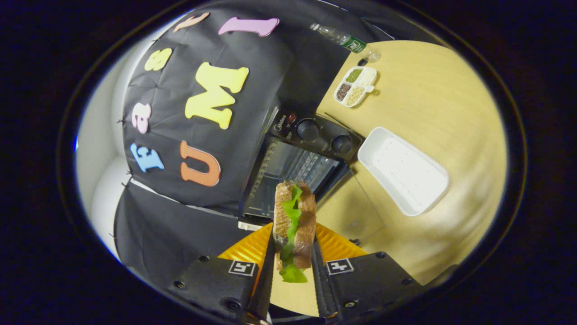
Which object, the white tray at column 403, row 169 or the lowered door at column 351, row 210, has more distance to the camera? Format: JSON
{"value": "lowered door"}
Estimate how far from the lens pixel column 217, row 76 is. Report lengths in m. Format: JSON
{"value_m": 0.491}
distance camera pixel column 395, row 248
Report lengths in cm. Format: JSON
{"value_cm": 13.7}
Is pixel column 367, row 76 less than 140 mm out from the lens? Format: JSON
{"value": false}
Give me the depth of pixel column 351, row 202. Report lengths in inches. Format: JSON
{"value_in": 10.5}
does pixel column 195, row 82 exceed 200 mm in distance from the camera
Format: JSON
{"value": true}
